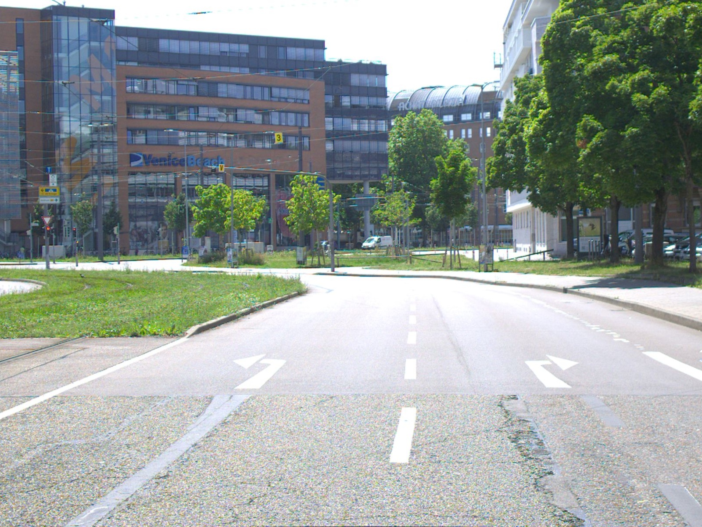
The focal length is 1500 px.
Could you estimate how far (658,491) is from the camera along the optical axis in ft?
29.4

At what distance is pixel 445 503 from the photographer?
28.0 feet

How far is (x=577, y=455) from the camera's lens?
410 inches

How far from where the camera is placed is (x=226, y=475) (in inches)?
373

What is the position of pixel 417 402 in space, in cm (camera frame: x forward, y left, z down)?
(1356, -60, 125)

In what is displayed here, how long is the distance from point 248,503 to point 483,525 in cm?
145

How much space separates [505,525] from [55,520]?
7.92 feet

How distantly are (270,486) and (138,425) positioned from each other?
10.5 feet

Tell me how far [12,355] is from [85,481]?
10.6m

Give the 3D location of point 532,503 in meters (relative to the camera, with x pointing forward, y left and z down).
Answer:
(8.58, -1.04, 1.36)

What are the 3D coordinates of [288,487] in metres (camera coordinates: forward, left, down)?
(9.10, 0.38, 1.34)

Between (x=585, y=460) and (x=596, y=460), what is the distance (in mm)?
75

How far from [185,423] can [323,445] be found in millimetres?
1727

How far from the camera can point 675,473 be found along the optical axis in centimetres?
970

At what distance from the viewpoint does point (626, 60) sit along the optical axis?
153 feet

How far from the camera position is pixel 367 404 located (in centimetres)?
1332

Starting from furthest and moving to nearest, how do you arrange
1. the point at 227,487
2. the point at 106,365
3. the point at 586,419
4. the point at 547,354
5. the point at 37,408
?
the point at 547,354, the point at 106,365, the point at 37,408, the point at 586,419, the point at 227,487

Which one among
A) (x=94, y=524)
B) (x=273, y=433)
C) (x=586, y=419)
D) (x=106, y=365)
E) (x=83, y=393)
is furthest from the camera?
(x=106, y=365)

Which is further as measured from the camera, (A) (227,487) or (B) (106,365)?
(B) (106,365)

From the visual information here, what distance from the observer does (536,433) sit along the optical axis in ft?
37.7

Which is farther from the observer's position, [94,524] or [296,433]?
[296,433]

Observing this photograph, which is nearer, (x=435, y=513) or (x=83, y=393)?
(x=435, y=513)

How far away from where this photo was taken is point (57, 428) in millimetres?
11822
